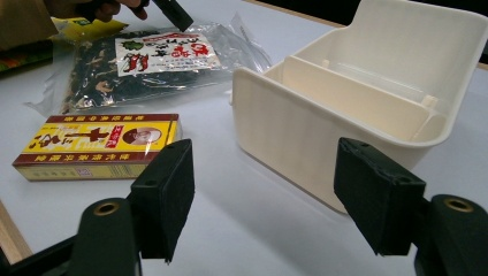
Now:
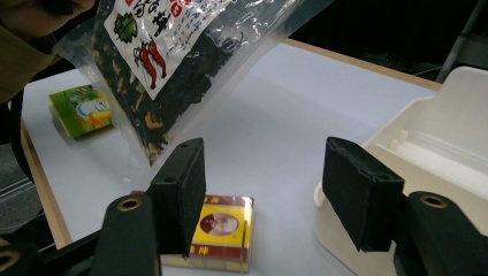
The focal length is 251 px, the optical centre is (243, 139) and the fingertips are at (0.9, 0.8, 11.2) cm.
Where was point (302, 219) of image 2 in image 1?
[227, 134]
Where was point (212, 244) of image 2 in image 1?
[133, 151]
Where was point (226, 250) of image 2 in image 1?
[147, 154]
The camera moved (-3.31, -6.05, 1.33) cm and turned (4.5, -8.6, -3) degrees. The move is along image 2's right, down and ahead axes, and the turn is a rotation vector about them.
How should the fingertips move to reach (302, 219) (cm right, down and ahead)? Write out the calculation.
Match in image 1: (227, 134)
Lens distortion: small
Without the rotation = (227, 134) rotated by (-4.5, 8.6, 3) degrees = (265, 154)
Disparity in y = 154 - 219 = -65 px
Pixels from centre = 154 - 139 = 15 px
Depth = (focal length × move down - pixels from centre × move ahead) / disparity = (251 × (-6.05) - 15 × 1.33) / (-65) = (-1518.55 - 19.95) / (-65) = -1538.5 / (-65) = 23.7 cm
Right of the camera = (x - centre x) × depth / focal length = (302 - 243) × 23.7 / 251 = 5.6 cm
Down from the camera = (y - centre y) × depth / focal length = (219 - 139) × 23.7 / 251 = 7.6 cm
Offset = (right, down, depth) - fingertips = (5.6, 7.6, 23.7) - (0.9, 0.8, 11.2) = (4.7, 6.8, 12.5) cm
Between the fingers? no
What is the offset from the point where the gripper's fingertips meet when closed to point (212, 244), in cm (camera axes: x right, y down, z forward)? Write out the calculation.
Match in image 1: (133, 151)
Lens distortion: small
Without the rotation = (133, 151) rotated by (-4.5, 8.6, 3) degrees = (174, 165)
Disparity in y = 165 - 244 = -79 px
Pixels from centre = 165 - 139 = 26 px
Depth = (focal length × move down - pixels from centre × move ahead) / disparity = (251 × (-6.05) - 26 × 1.33) / (-79) = (-1518.55 - 34.58) / (-79) = -1553.13 / (-79) = 19.7 cm
Right of the camera = (x - centre x) × depth / focal length = (212 - 243) × 19.7 / 251 = -2.4 cm
Down from the camera = (y - centre y) × depth / focal length = (244 - 139) × 19.7 / 251 = 8.2 cm
Offset = (right, down, depth) - fingertips = (-2.4, 8.2, 19.7) - (0.9, 0.8, 11.2) = (-3.3, 7.4, 8.5) cm
Between the fingers? no
